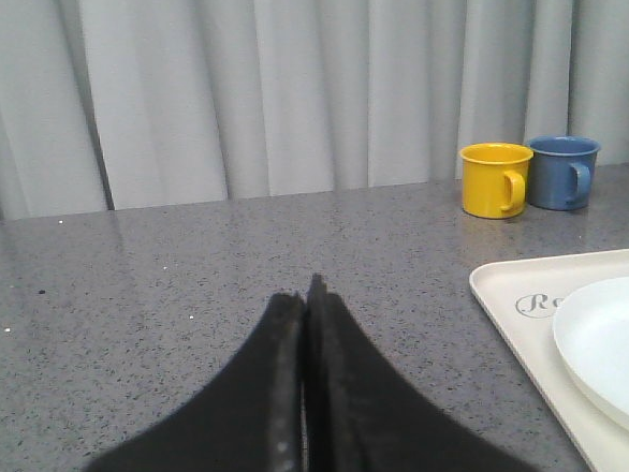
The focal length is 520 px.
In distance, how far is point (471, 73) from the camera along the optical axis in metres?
0.667

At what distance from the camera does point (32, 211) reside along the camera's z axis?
2.253 feet

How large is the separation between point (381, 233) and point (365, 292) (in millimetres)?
126

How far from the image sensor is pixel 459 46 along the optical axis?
0.669 m

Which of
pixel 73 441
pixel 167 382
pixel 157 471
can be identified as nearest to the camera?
pixel 157 471

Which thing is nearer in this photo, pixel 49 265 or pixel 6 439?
pixel 6 439

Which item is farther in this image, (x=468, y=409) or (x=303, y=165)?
(x=303, y=165)

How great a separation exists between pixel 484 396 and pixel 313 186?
1.374 feet

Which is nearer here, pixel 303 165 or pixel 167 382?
pixel 167 382

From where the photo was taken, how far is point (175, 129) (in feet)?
2.158

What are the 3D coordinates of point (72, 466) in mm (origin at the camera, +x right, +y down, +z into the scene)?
(-142, 134, 315)

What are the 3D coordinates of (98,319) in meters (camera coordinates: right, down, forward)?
(-0.186, 0.071, 0.457)

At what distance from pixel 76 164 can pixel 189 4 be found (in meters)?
0.246

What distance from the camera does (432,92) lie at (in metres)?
0.686

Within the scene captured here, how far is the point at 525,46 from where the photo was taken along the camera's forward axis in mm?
676

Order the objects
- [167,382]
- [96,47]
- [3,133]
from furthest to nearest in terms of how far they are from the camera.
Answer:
1. [3,133]
2. [96,47]
3. [167,382]

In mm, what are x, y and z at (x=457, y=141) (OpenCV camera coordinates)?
(196, -130, 718)

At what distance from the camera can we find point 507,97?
694 millimetres

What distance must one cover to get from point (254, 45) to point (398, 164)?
0.244 m

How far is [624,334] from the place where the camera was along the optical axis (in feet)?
1.262

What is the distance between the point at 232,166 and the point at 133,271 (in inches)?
8.82

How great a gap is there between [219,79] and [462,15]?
0.315 m

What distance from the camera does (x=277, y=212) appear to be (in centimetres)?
65.5
